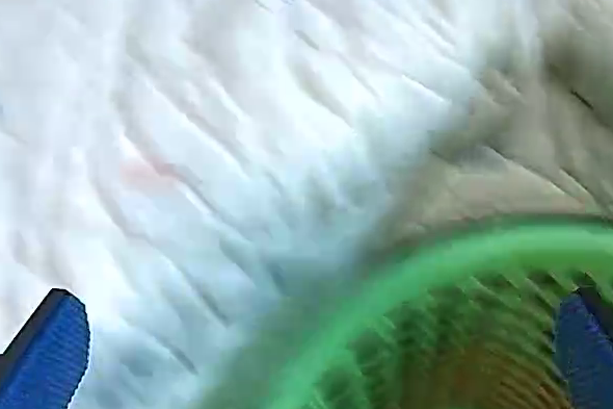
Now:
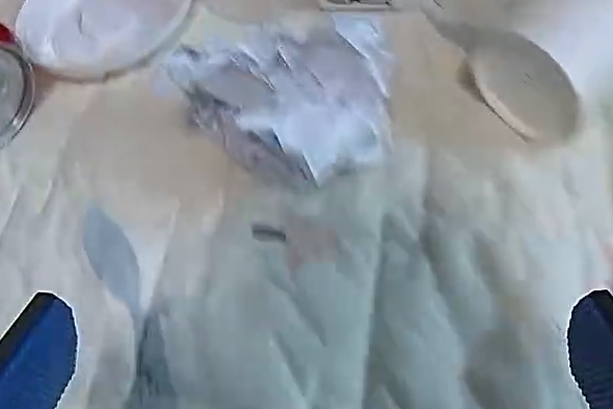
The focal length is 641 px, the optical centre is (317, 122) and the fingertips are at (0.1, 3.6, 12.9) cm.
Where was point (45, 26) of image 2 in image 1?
out of view
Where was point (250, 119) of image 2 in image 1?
out of view
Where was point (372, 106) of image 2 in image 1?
out of view
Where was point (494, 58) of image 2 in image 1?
out of view
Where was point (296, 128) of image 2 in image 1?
out of view
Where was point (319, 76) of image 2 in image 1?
out of view
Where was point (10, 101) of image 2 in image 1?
out of view
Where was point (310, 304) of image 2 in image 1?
[87, 18]
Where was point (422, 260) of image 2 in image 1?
out of view
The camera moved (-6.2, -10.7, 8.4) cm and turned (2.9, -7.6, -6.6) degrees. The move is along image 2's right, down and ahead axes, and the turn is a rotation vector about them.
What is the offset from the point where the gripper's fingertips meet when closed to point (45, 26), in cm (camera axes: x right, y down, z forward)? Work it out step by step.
Match in image 1: out of view, so can't triangulate
Depth: about 31.9 cm
Right of the camera: about -14.6 cm
Down from the camera: about -5.1 cm
Offset = (right, down, depth) - fingertips = (-14.6, -5.1, 31.9) - (0.1, 3.6, 12.9) = (-14.7, -8.7, 19.0) cm
Is that point where the fingertips would close? no
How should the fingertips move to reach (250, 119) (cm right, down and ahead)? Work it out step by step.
Match in image 1: out of view, so can't triangulate
Depth: about 21.5 cm
Right of the camera = (x - centre x) * depth / focal length = (250 - 317) * 21.5 / 641 = -2.2 cm
Down from the camera = (y - centre y) * depth / focal length = (119 - 122) * 21.5 / 641 = -0.1 cm
Offset = (right, down, depth) - fingertips = (-2.2, -0.1, 21.5) - (0.1, 3.6, 12.9) = (-2.3, -3.7, 8.6) cm
Is that point where the fingertips would close? no
